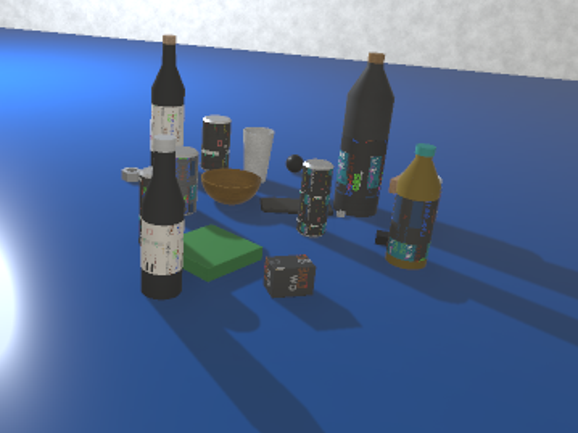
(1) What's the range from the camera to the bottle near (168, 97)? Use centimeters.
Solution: 133.1
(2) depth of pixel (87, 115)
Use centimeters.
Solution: 182.6
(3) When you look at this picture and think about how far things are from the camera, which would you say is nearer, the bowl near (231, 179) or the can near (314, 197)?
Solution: can
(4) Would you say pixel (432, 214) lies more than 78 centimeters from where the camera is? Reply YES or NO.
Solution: YES.
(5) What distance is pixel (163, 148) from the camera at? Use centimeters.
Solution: 79.3
